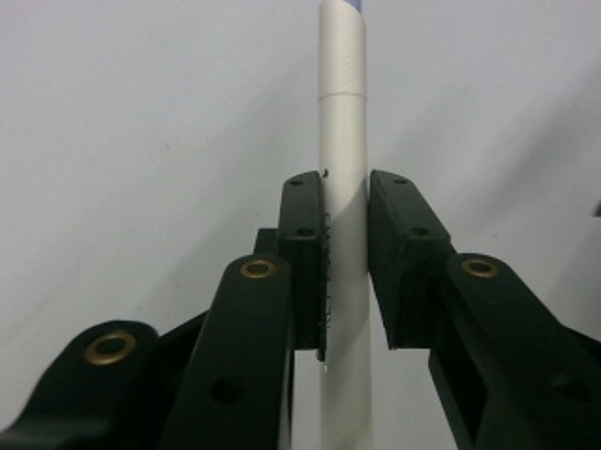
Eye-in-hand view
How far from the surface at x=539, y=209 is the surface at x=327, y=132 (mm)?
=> 119 mm
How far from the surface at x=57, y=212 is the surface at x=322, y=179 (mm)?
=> 125 mm
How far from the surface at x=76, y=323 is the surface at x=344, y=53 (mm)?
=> 138 mm
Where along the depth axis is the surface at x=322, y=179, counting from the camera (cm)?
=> 10.0 cm
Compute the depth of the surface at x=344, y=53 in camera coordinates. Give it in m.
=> 0.097 m
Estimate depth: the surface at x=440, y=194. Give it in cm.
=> 17.0 cm
